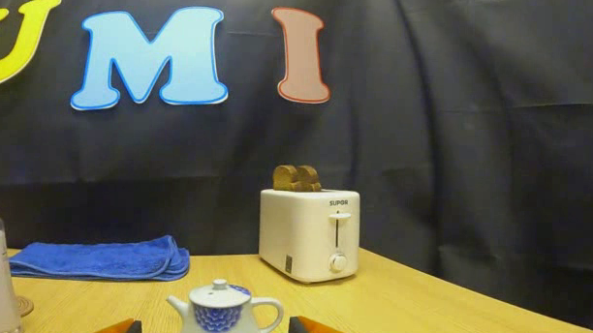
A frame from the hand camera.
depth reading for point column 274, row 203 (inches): 21.7
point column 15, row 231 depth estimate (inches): 17.9
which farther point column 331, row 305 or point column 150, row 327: point column 331, row 305
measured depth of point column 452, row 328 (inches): 11.6
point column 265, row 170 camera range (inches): 26.9
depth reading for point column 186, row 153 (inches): 24.0
